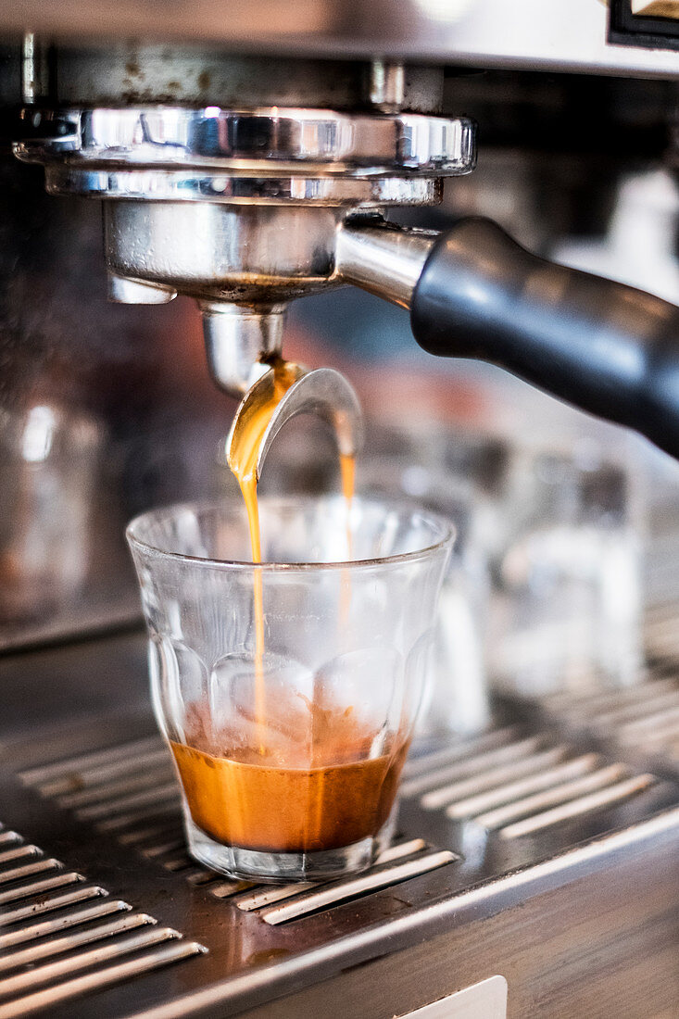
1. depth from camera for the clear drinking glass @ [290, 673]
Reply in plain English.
The distance between the lens and the clear drinking glass @ [290, 673] is 38.0 centimeters.
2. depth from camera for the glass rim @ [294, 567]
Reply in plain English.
The distance between the lens and the glass rim @ [294, 567] is 36.8 centimeters.
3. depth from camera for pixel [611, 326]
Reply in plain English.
The distance between the lens and pixel [611, 326] is 31.6 centimeters.
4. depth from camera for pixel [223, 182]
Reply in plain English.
The distance between the lens and pixel [223, 182] is 34.4 centimeters.
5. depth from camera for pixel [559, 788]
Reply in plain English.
The distance between the lens and pixel [559, 788] is 42.5 centimeters.
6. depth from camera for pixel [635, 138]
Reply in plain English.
The distance between the lens and pixel [635, 138] is 54.3 centimeters.
